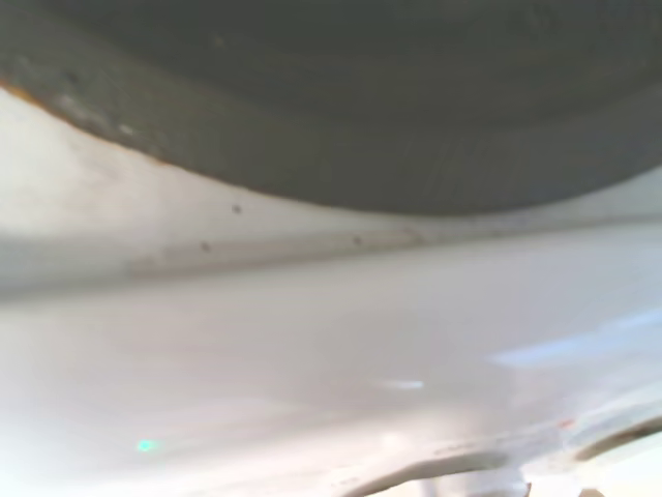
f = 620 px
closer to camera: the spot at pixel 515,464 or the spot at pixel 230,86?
the spot at pixel 230,86

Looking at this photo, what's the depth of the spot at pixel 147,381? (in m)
0.092 m

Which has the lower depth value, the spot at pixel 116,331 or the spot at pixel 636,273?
the spot at pixel 116,331

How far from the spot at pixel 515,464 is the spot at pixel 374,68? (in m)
0.101 m

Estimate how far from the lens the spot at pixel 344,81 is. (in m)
0.108 m

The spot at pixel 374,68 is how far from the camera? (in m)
0.111 m

